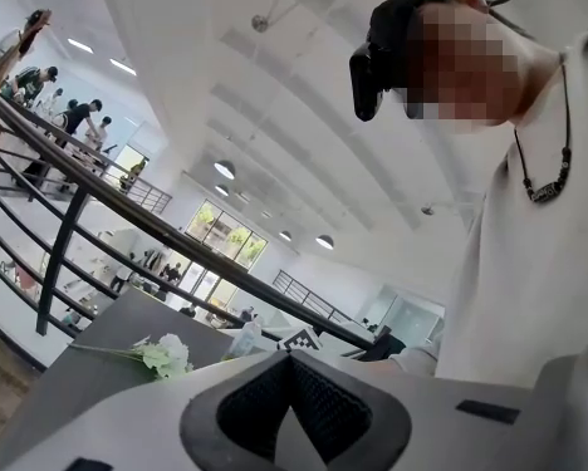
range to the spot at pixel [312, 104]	3.04 metres
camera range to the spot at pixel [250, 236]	7.68 metres
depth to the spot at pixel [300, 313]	0.98 metres
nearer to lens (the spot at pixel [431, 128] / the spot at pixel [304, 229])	the spot at pixel [431, 128]
